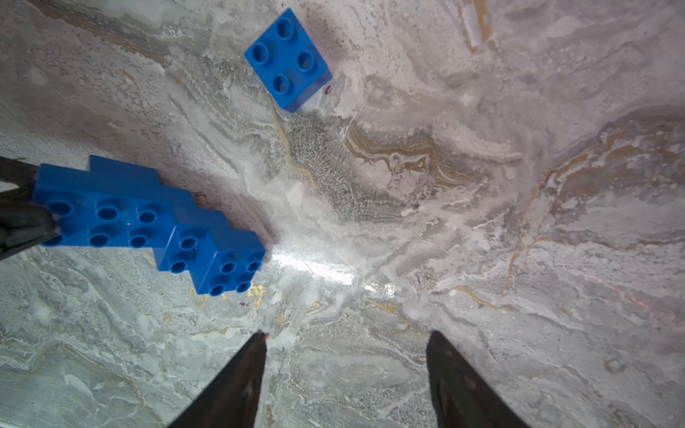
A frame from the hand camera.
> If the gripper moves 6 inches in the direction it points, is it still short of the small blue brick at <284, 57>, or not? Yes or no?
no
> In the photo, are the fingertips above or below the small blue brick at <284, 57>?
below
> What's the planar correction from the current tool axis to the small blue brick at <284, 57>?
left by 31 millimetres, then up by 98 millimetres
